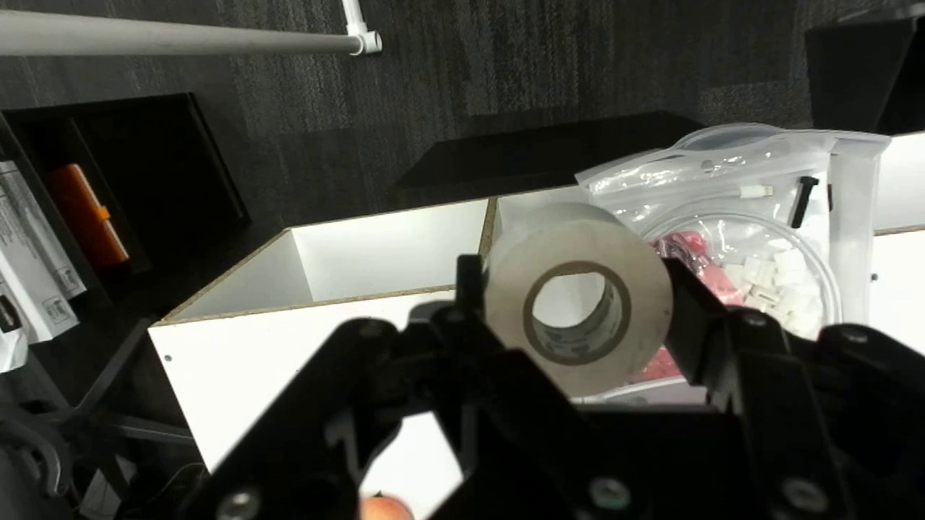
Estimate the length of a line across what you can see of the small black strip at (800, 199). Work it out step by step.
Physical size ≈ 3.2 cm
Endpoints: (790, 226), (810, 176)
Size in the image = √((810 − 790)² + (226 − 176)²) = 54 px
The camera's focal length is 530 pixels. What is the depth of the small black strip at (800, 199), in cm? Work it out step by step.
Distance from the camera = focal length × physical size ÷ size in the image = 530 × 3.2 ÷ 54 = 31.4 cm
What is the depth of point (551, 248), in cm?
14.9
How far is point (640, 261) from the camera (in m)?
0.15
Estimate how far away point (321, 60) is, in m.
1.14
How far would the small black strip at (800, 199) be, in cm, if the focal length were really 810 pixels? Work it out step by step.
Distance from the camera = focal length × physical size ÷ size in the image = 810 × 3.2 ÷ 54 = 48.0 cm
